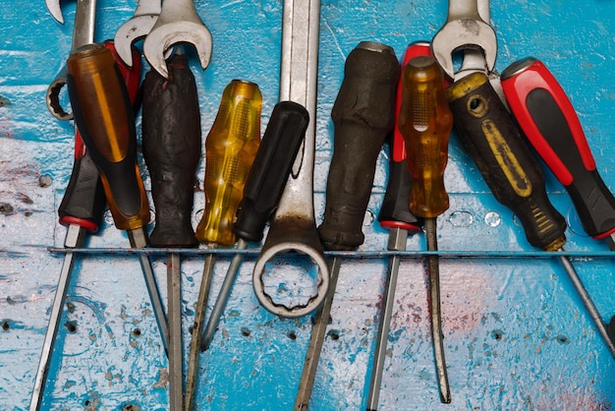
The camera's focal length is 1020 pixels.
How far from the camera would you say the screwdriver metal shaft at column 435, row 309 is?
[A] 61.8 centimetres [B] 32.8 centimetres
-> A
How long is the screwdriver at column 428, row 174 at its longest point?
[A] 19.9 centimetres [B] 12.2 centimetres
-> A
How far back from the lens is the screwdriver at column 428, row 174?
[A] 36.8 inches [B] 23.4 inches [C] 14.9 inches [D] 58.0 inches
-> B
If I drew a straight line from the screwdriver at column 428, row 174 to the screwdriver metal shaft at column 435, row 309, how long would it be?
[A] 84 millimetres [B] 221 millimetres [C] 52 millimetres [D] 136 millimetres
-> A
